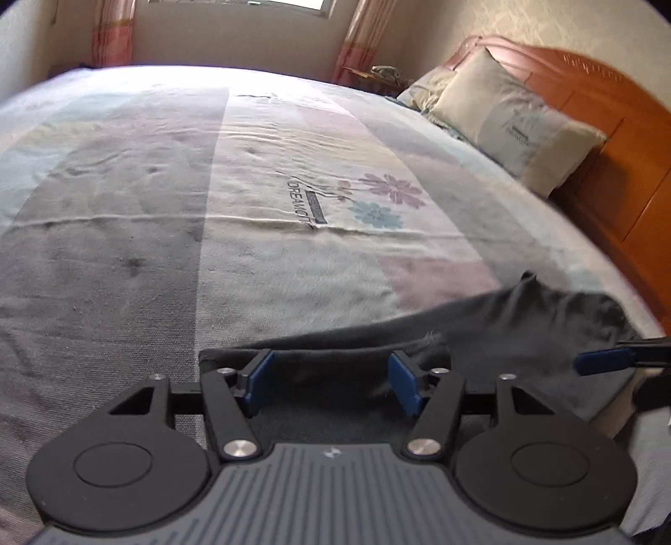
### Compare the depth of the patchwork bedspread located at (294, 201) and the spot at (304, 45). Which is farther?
the spot at (304, 45)

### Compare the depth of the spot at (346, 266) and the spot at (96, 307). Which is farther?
the spot at (346, 266)

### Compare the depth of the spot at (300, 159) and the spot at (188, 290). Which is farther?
the spot at (300, 159)

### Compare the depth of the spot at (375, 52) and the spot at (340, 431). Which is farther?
the spot at (375, 52)

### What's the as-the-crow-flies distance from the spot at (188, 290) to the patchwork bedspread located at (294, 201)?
17.6 cm

